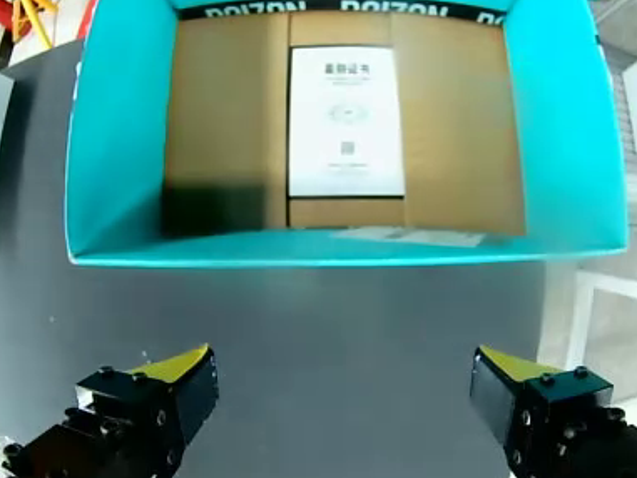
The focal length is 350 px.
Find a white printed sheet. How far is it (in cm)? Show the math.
Location: (346, 122)
Endpoints: (288, 122), (400, 122)
Size in pixels = 400 − 288 = 112 px
Physical size ≈ 11.5 cm
Depth = focal length × physical size ÷ size in pixels = 350 × 11.5 ÷ 112 = 35.9 cm
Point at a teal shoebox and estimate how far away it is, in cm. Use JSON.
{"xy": [119, 102], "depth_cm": 24.9}
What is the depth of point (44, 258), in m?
0.346
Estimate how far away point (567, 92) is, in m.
0.254
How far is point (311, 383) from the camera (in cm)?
35.2
